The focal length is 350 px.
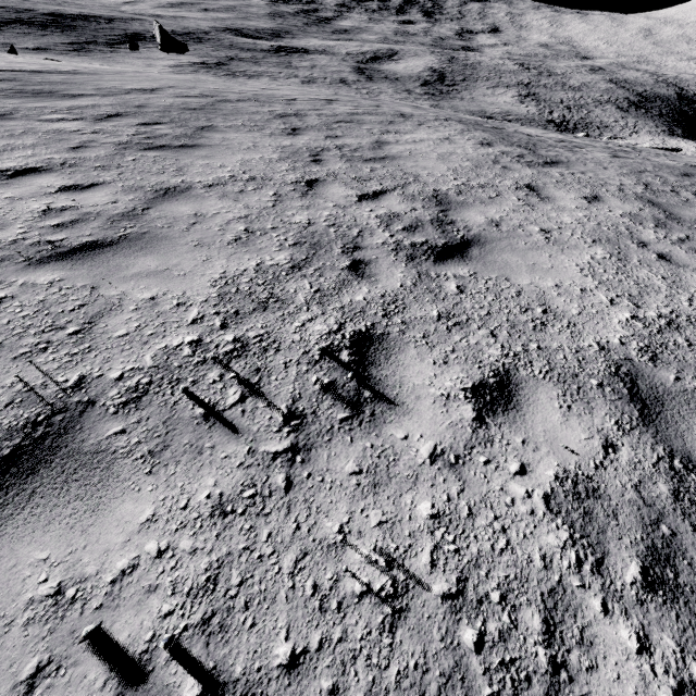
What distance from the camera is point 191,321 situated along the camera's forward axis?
2.90m

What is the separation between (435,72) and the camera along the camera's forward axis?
3059 inches

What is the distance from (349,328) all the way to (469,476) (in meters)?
1.50

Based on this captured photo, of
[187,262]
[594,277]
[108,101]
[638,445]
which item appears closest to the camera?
[638,445]

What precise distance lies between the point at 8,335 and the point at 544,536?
3.80 m

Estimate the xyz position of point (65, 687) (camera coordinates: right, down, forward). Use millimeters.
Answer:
(-1041, 1254, 1284)

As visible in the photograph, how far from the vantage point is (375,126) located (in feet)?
33.4

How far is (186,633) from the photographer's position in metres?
1.42

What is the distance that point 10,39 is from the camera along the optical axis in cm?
5284

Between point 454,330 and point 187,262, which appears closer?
point 454,330

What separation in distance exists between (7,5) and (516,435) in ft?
370

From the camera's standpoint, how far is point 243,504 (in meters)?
1.83

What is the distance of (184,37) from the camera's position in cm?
7256

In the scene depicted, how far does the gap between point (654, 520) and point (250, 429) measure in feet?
7.76

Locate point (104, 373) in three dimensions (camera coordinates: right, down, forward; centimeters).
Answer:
(-168, 18, 241)

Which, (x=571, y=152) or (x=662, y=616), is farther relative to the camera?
(x=571, y=152)

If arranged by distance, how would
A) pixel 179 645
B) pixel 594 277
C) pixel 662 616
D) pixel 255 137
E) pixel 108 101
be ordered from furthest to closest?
pixel 108 101 → pixel 255 137 → pixel 594 277 → pixel 662 616 → pixel 179 645

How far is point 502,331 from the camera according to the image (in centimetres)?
315

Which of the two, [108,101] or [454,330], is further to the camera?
[108,101]

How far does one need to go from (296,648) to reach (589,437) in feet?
7.01

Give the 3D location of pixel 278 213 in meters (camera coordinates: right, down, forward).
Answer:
(-0.94, -1.82, 4.71)

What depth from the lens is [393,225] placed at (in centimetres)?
476

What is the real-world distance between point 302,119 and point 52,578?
447 inches
